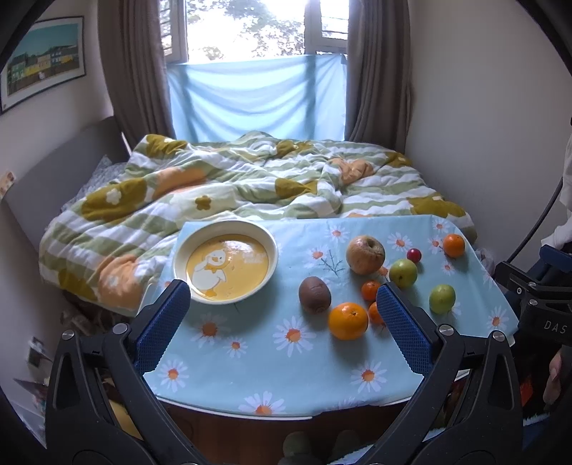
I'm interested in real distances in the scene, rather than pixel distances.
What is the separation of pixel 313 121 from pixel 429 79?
904mm

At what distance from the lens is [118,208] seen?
74.8 cm

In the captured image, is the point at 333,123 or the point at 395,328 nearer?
the point at 395,328

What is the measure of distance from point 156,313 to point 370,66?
1533 millimetres

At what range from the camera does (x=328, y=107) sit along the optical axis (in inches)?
57.49

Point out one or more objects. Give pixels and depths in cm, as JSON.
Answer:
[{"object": "kiwi", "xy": [315, 295], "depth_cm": 31.4}, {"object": "daisy cloth", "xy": [257, 343], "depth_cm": 28.8}, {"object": "brownish apple", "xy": [365, 249], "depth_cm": 34.6}, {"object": "bowl", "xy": [226, 262], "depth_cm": 40.2}]

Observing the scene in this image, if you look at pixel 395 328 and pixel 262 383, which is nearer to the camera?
pixel 395 328

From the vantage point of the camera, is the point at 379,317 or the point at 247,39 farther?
the point at 247,39

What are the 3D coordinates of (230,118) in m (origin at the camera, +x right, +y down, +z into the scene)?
(-0.395, -0.734, 1.472)

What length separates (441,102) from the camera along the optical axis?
84.7 centimetres

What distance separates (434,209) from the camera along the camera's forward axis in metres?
0.645

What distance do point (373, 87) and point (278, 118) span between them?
2.355ft

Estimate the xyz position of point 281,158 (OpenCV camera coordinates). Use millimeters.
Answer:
(-14, -335, 1198)

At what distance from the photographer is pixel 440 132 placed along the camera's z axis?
0.923m

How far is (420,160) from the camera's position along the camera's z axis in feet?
3.840

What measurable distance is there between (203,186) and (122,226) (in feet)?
1.271

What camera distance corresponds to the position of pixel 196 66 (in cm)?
119.4

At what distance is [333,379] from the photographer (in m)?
0.239
